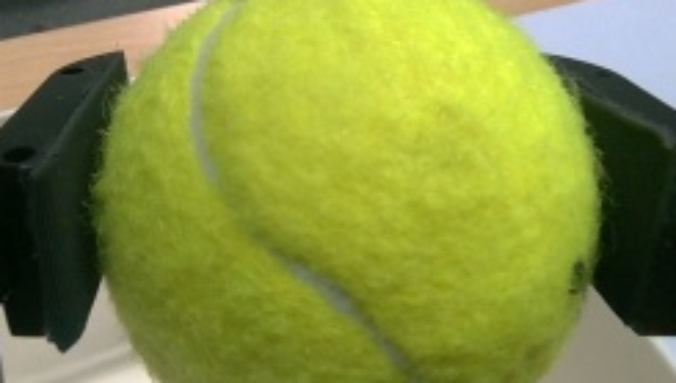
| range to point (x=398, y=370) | 72mm |
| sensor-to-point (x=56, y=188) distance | 76mm |
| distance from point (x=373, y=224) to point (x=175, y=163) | 26mm |
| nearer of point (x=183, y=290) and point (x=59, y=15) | point (x=183, y=290) |
